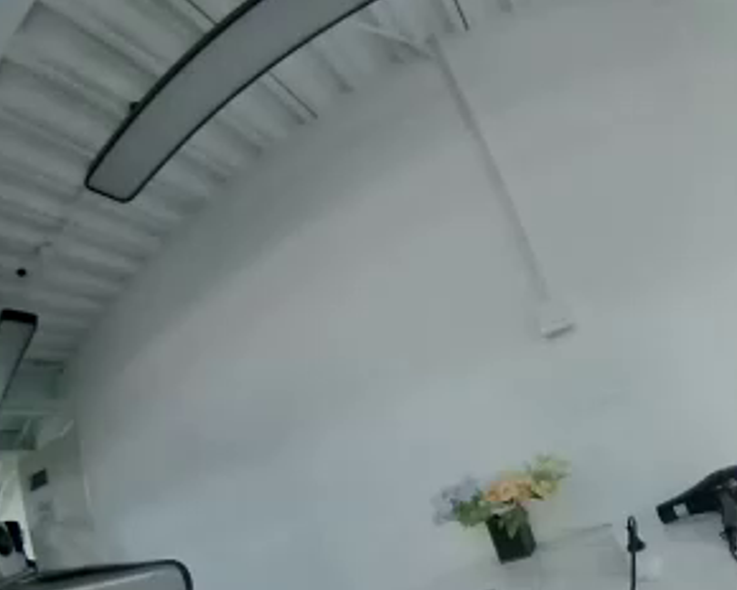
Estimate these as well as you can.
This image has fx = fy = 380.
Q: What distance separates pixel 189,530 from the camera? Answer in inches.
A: 64.8 inches.
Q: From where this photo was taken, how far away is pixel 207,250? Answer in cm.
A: 199.8 centimetres.
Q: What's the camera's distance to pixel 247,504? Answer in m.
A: 1.454 metres.
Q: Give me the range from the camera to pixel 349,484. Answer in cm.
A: 121.4 centimetres.
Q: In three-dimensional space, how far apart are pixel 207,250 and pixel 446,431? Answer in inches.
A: 59.4 inches.
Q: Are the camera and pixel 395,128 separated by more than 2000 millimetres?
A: Nope.
